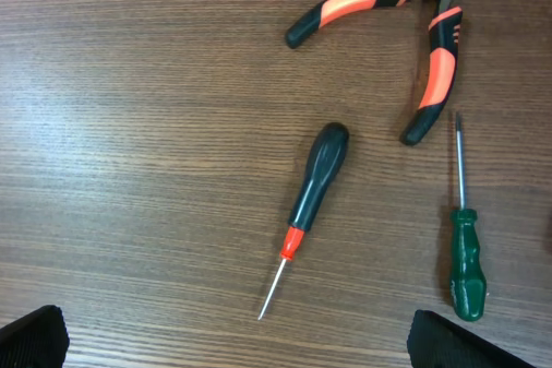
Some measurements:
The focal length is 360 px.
From the camera's viewpoint, would 'go right of the green screwdriver at [469, 283]' be a good hint for finding the orange-and-black tool handle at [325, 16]? no
If you cut the photo vertically between the orange-and-black tool handle and the green screwdriver at [469, 283], would the green screwdriver at [469, 283] be on the left-hand piece? no
